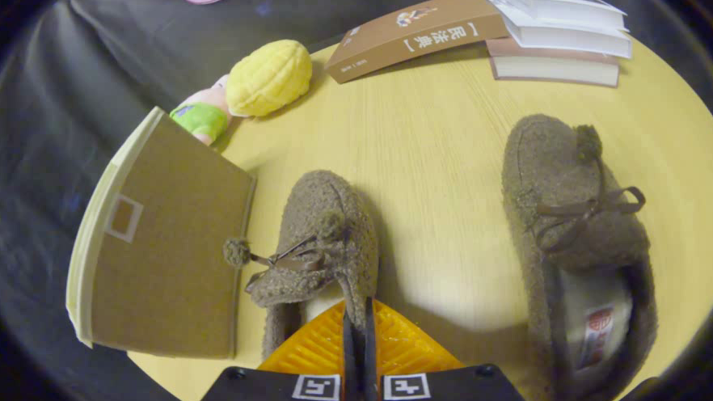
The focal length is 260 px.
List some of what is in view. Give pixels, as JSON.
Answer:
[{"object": "cloth-walled booth", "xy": [40, 104]}]

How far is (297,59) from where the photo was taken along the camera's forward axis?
0.35m

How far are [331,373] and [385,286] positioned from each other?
13.8cm

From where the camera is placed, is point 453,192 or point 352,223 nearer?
point 352,223

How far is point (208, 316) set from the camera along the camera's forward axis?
21.6cm

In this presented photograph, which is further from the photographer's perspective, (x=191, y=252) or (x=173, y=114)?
(x=173, y=114)

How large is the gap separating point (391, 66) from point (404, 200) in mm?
241

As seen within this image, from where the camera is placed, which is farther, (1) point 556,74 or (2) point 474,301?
(1) point 556,74

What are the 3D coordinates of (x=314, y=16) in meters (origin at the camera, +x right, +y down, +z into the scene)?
(-0.112, -0.539, 0.514)

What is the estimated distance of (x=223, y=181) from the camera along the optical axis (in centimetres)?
29.0

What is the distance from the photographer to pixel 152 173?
197mm

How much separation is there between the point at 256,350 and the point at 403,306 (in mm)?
167

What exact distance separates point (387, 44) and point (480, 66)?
4.87 inches

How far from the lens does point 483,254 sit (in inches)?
7.38

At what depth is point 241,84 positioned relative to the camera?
1.136 feet

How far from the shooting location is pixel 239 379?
0.204ft

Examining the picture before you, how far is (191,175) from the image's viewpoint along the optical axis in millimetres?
245

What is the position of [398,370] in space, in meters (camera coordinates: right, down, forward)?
(0.015, 0.072, 0.078)
